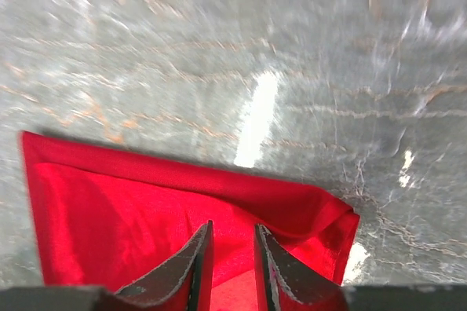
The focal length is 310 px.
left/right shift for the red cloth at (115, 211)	Left 8 cm
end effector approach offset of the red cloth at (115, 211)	5 cm
